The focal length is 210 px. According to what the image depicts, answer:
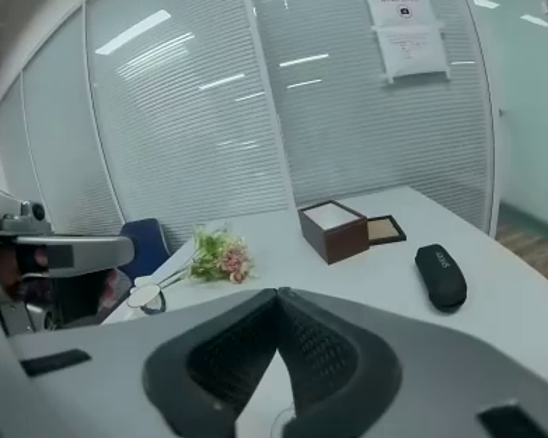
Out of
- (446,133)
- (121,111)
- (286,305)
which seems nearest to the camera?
(286,305)

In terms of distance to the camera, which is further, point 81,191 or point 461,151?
point 81,191

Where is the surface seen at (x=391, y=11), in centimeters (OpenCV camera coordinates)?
(52.6, -89.2, 59.1)

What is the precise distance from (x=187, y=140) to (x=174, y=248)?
0.65 meters

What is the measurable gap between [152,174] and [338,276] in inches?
42.99

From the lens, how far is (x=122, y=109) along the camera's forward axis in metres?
0.97

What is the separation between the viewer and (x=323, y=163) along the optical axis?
3.029 feet

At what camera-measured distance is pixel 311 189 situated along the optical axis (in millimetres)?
977

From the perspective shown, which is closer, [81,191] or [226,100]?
[226,100]

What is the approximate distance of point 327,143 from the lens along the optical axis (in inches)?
34.96

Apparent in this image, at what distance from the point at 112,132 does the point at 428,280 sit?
1558mm

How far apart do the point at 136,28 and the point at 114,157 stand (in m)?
0.77

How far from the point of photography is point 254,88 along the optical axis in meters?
0.83

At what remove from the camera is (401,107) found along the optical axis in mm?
772

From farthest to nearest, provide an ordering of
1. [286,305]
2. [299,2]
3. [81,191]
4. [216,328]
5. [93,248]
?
1. [81,191]
2. [299,2]
3. [93,248]
4. [286,305]
5. [216,328]

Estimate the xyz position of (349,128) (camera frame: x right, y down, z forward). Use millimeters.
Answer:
(336, -395, 847)

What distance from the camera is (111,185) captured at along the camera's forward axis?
3.785 ft

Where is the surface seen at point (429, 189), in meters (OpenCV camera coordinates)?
(0.755, -0.122, 0.887)

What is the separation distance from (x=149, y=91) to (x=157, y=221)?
0.73 meters

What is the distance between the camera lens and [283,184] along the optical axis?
97.8 centimetres

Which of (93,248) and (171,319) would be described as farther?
(93,248)

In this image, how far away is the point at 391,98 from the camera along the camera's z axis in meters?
0.77

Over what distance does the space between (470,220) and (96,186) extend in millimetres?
2304
